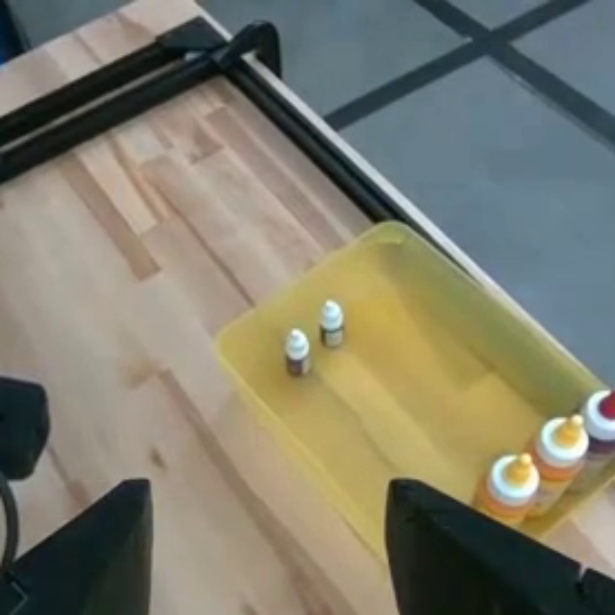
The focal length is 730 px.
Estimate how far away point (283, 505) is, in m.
0.54
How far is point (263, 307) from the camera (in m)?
0.55
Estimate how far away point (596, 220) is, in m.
1.67
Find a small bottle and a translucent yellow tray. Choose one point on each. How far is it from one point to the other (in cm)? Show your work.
Small bottle: at (562, 442), depth ≈ 42.5 cm
Translucent yellow tray: at (429, 398), depth ≈ 56.5 cm
Offset in the image plane ≈ 4.5 cm
Depth offset = 56.5 - 42.5 = 14.0 cm
Total distance = √(offset in the image plane² + depth offset²) = √(4.5² + 14.0²) = 14.7 cm
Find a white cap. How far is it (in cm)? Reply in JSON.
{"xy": [296, 345], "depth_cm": 56.0}
